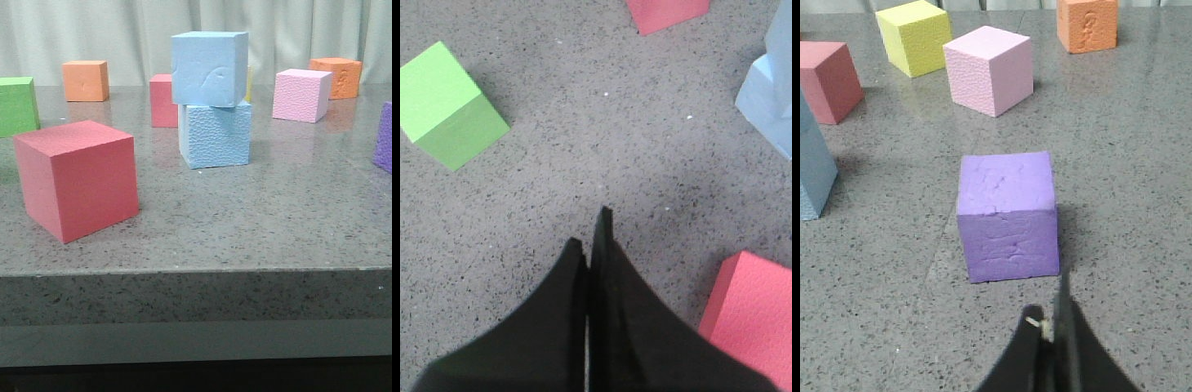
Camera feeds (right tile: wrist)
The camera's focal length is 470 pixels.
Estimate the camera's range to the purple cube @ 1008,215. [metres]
0.271
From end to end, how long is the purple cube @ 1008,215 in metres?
0.081
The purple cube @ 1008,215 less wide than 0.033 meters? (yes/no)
no
